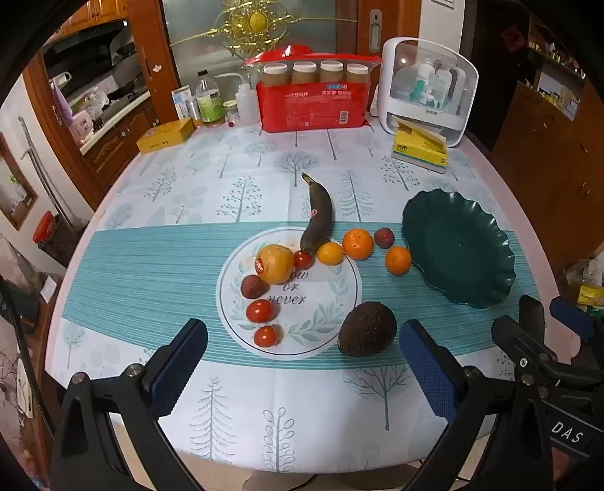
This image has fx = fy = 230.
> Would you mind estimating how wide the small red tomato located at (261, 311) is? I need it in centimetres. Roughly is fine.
About 4 cm, judging by the image.
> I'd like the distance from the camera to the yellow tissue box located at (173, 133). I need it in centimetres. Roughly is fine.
About 54 cm from the camera.
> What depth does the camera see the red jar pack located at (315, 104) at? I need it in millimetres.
Its depth is about 483 mm.
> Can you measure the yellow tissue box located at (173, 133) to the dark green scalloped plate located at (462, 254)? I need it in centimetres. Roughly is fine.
~77 cm
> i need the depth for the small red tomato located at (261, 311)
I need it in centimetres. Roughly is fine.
That's 27 cm.
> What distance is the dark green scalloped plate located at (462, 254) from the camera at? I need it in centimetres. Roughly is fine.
Estimated at 32 cm.
